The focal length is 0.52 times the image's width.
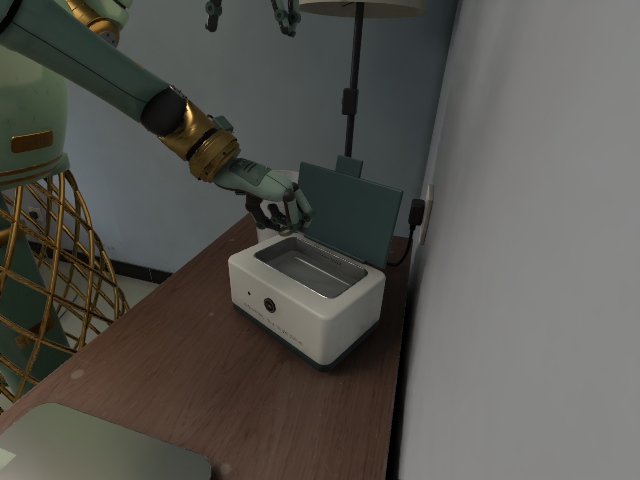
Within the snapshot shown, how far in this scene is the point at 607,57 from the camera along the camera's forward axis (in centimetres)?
7.7

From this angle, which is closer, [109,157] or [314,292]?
[314,292]

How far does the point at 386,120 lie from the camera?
1.209 m

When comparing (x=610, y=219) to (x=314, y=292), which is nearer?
(x=610, y=219)

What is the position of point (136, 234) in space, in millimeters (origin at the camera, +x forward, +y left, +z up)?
(1814, 971, 29)

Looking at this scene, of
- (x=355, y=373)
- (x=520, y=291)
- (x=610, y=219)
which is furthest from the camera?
(x=355, y=373)

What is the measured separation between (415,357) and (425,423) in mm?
157

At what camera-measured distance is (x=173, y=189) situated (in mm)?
1612

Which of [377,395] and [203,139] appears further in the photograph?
[377,395]

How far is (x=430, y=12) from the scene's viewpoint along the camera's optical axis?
1.037 meters

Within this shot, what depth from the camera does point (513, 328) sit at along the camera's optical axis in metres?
0.104

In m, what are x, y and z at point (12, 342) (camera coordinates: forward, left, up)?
(0.691, 0.620, -0.207)

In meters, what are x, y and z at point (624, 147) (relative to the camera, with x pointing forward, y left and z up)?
(0.064, -0.057, 0.017)

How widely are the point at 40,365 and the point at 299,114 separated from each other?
3.488 ft

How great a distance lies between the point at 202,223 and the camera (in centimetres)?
165.3

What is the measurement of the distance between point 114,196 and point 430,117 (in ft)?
5.056

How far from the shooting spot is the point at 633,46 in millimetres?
67

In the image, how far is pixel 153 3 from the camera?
1258 mm

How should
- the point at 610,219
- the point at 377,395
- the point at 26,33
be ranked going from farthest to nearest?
the point at 377,395 > the point at 26,33 > the point at 610,219

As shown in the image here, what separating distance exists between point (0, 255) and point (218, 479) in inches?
24.30

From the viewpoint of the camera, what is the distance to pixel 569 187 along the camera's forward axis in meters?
0.084

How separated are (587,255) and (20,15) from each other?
14.34 inches

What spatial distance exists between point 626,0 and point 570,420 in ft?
0.287
